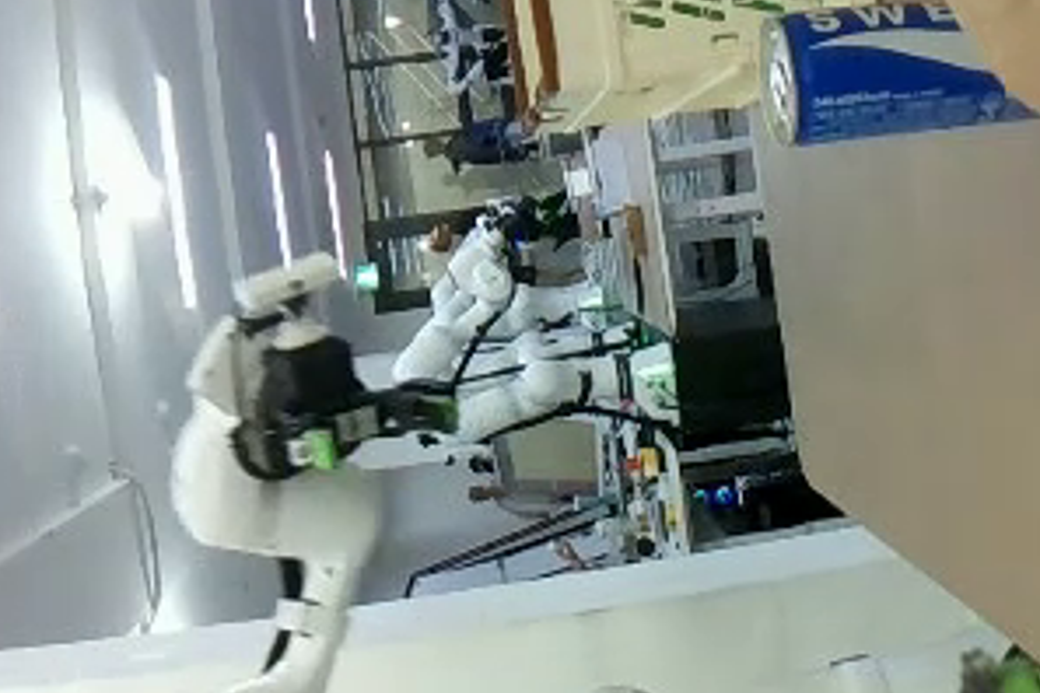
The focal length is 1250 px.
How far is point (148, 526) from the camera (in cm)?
414.7
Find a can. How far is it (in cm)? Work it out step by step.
Position in the image: (863, 71)
Opposite edges: (886, 5), (901, 131)
Span in the image = sqrt((901 - 886)^2 + (131 - 5)^2) = 127 px
Actual span: about 5.0 cm
Depth = focal length * actual span / span in the image = 1250 * 5.0 / 127 = 49.2 cm
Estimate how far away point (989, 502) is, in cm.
67.8
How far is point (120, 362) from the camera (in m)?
4.12
